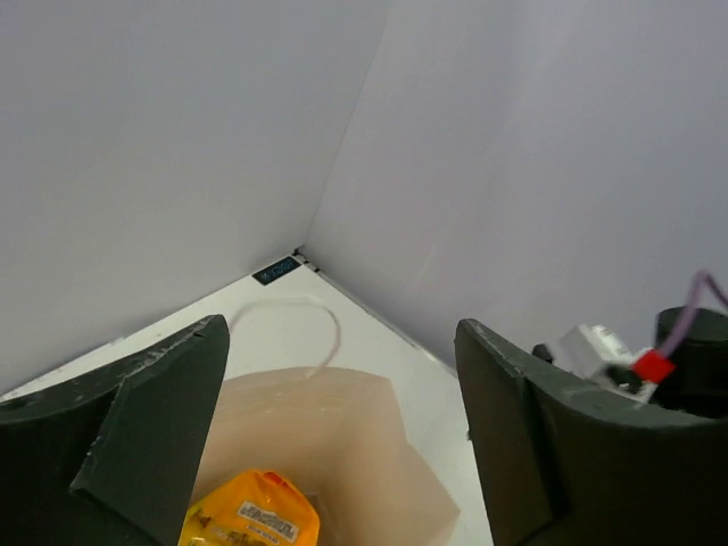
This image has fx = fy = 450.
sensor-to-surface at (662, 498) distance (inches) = 2.1
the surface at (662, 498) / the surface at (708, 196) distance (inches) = 25.8
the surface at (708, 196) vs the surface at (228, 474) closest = surface at (228, 474)
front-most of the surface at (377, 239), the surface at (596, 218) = surface at (596, 218)
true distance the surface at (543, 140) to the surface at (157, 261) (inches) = 22.0
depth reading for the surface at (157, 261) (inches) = 23.3
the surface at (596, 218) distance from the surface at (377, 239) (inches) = 14.4
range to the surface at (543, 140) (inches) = 24.8
